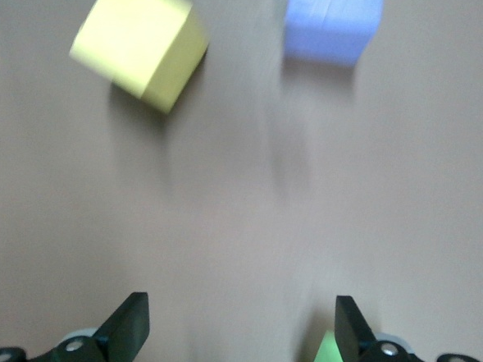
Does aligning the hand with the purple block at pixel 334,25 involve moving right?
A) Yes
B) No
A) Yes
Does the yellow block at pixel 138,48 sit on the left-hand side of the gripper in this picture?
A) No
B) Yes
B) Yes
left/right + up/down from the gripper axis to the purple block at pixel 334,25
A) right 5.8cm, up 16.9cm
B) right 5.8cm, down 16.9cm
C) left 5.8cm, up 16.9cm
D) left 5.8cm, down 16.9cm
A) right 5.8cm, up 16.9cm
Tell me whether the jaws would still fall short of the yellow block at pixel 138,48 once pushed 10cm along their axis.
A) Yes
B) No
B) No
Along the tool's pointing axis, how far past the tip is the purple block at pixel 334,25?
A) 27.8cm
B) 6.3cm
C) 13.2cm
B) 6.3cm
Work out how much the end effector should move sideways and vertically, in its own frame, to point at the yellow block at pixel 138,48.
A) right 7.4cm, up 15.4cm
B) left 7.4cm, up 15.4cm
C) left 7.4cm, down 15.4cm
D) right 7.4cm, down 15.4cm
B) left 7.4cm, up 15.4cm
